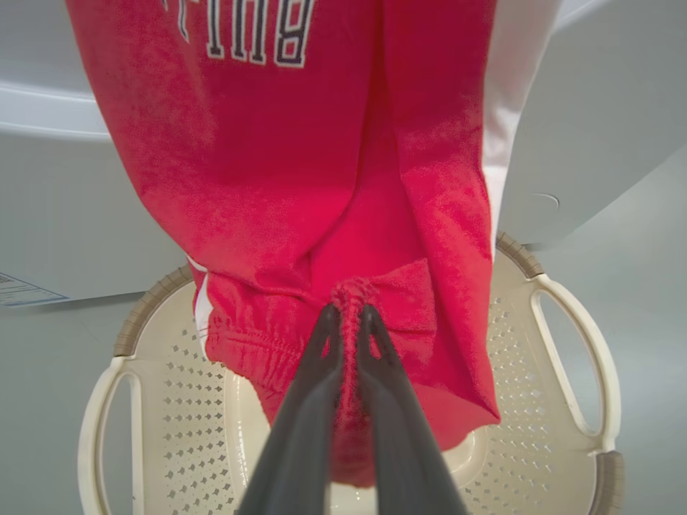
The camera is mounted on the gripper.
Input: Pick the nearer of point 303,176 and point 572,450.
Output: point 303,176
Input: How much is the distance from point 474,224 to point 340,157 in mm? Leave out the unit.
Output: 47
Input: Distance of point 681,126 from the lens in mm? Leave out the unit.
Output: 208
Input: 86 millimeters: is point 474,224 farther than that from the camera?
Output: Yes
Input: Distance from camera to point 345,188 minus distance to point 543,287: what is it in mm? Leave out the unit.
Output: -80
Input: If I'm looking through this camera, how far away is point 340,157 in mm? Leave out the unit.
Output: 110
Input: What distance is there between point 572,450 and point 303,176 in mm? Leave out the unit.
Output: 186
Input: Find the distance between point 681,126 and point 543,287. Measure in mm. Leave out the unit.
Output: 139
